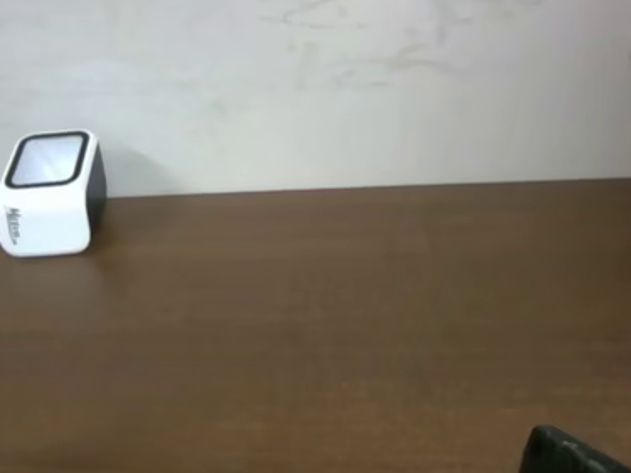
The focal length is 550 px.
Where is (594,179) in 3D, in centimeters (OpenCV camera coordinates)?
(30.7, -6.3, 64.6)

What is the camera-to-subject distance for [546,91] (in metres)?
0.60

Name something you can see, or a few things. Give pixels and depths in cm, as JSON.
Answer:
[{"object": "scanner", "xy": [49, 194], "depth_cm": 48.9}, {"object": "white wall", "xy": [256, 53], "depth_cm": 56.5}]

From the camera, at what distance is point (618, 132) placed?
62.3 cm

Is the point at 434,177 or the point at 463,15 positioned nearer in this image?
the point at 463,15

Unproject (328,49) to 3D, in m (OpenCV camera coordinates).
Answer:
(0.012, -0.190, 0.567)

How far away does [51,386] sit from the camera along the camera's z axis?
1.150 ft

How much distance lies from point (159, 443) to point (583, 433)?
24.1 cm

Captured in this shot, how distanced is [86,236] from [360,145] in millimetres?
308

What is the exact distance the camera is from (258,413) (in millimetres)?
331

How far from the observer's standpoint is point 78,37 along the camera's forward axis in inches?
21.58

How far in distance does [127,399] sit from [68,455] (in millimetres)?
51

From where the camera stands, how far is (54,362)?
37.2 centimetres

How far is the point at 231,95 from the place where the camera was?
58.4cm

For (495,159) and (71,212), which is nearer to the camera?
(71,212)

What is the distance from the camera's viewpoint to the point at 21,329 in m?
0.41

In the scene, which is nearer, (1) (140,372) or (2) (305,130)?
(1) (140,372)

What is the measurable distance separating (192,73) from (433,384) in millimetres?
400
